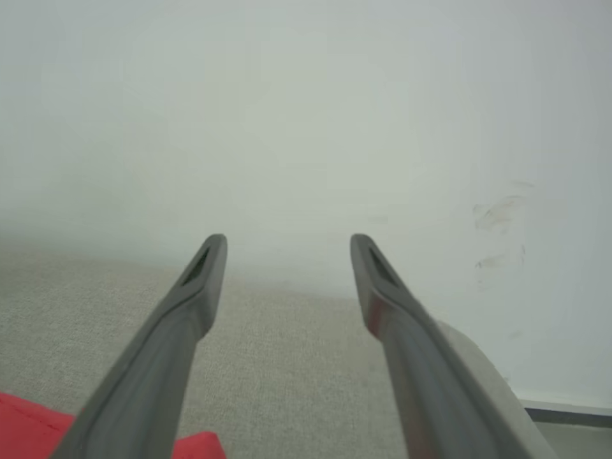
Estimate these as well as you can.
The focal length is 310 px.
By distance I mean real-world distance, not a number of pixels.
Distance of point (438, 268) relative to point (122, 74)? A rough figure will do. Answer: About 620 millimetres.
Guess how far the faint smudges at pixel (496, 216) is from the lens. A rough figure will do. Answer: About 542 millimetres.
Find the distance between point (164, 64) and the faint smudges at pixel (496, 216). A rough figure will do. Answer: About 589 millimetres.
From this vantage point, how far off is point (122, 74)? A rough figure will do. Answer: About 459 millimetres.
